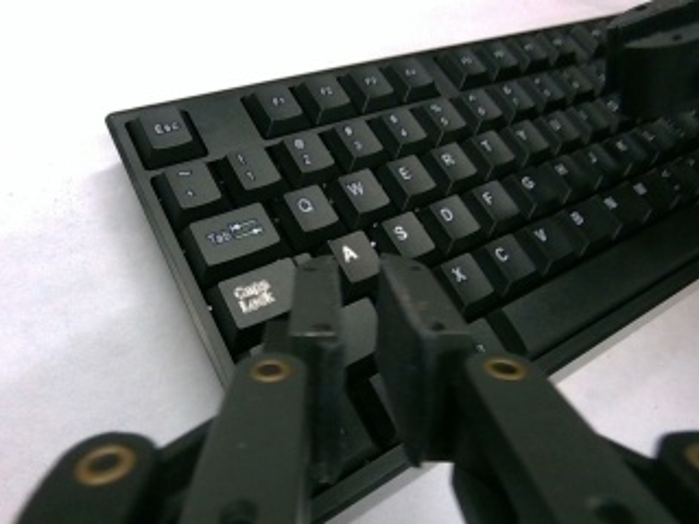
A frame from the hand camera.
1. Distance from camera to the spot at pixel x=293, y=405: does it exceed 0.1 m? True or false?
False.
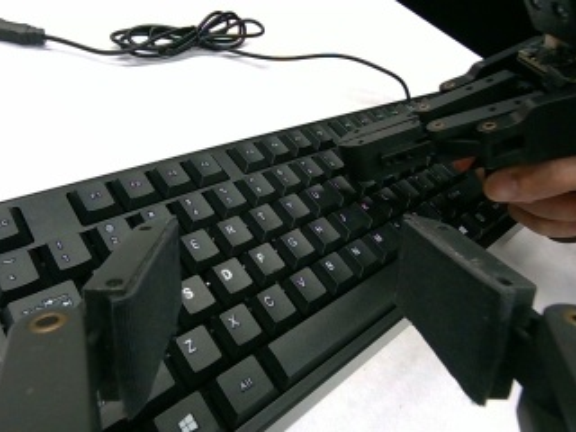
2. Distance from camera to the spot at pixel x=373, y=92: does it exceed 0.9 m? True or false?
False.
